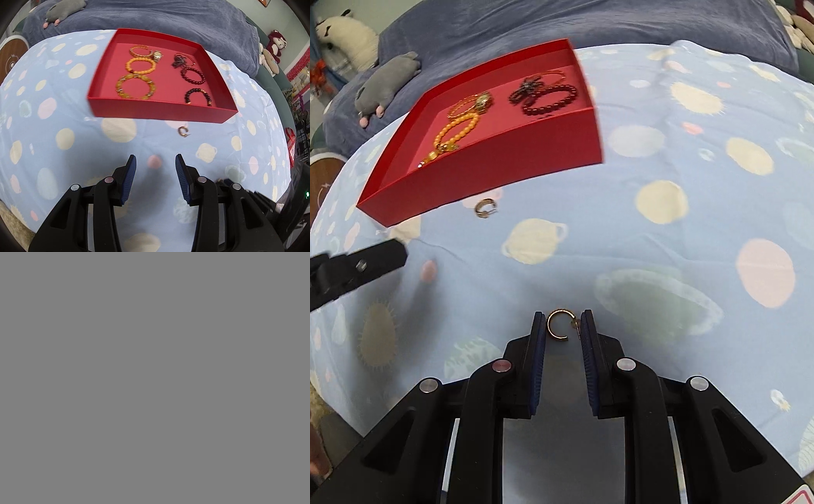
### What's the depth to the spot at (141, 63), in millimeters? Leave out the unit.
239

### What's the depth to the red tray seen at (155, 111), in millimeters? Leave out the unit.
165

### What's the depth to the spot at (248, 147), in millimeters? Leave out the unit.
216

